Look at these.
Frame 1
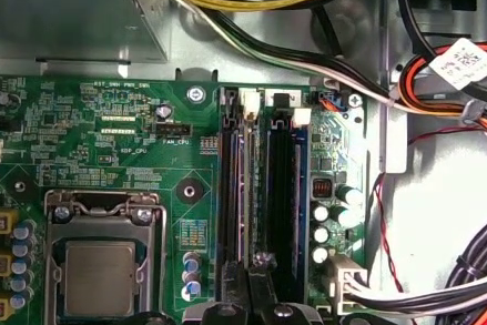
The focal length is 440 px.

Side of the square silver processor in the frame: left.
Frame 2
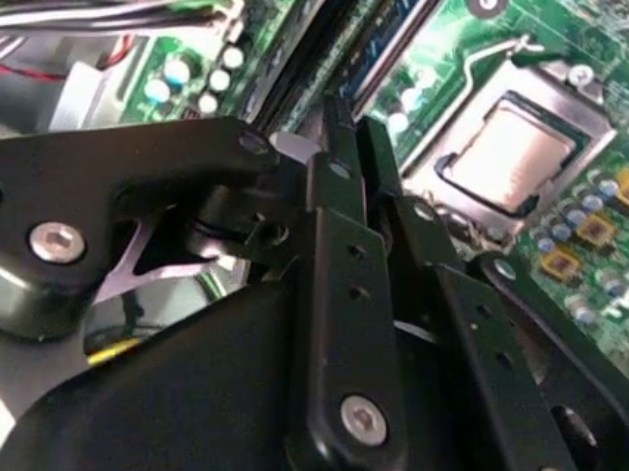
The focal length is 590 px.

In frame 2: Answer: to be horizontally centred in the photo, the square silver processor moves left.
